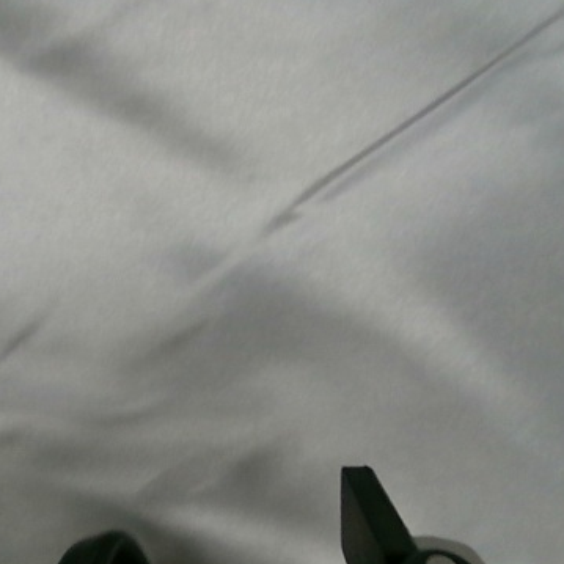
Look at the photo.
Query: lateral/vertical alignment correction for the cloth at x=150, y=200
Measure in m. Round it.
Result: 0.01 m to the left / 0.07 m up
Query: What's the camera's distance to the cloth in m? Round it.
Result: around 0.19 m
